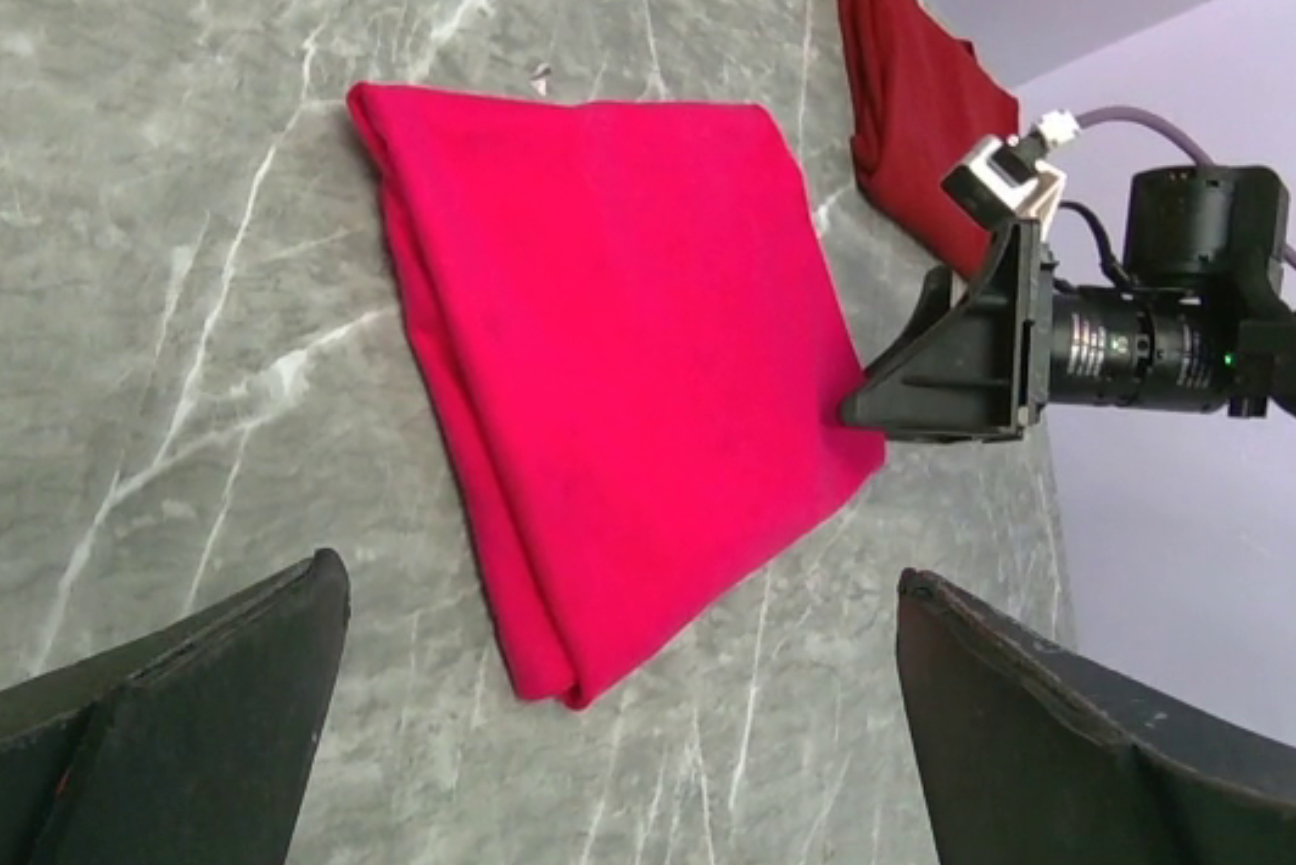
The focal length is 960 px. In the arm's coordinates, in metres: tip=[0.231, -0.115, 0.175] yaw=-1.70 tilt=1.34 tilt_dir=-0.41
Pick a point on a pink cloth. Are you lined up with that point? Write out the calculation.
Pink cloth: pixel (624, 325)
Where the gripper would land if it went straight down: (160, 662)
Error right in the image ≈ 0.142 m
Error up in the image ≈ 0.148 m
Image right, in the arm's axes = (cos(yaw), sin(yaw)) = (cos(-1.70), sin(-1.70)) = (-0.129, -0.992)
Image up, in the arm's axes = (-sin(yaw), cos(yaw)) = (0.992, -0.129)
Move = error right × image right + error up × image up = 0.142 × (-0.129, -0.992) + 0.148 × (0.992, -0.129) = (0.128, -0.160) m
Target = tip + move = (0.231, -0.115) + (0.128, -0.160) = (0.359, -0.275) m
Length of the move = √(0.128² + (-0.160)²) = 0.205 m
Lined up (within 0.02 m)? 0.205 ≥ 0.02, so no
